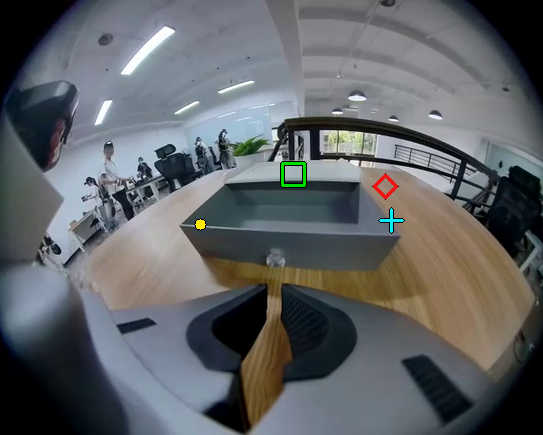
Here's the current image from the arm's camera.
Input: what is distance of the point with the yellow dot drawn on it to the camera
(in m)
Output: 0.164 m.
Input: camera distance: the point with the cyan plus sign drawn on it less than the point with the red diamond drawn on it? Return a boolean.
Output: True
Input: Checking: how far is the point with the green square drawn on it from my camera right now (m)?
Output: 0.225 m.
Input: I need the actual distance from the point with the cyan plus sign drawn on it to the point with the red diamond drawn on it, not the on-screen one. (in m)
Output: 0.237 m.
